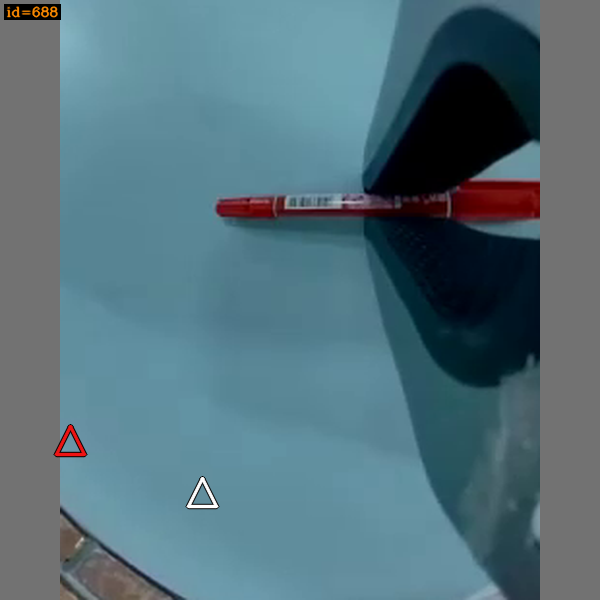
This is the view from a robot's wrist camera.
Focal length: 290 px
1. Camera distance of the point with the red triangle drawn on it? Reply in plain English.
Close to 7.8 inches.
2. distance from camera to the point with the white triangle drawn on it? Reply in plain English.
The depth is 6.8 inches.
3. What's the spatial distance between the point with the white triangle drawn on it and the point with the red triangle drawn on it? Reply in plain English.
It comes to 5.1 inches.
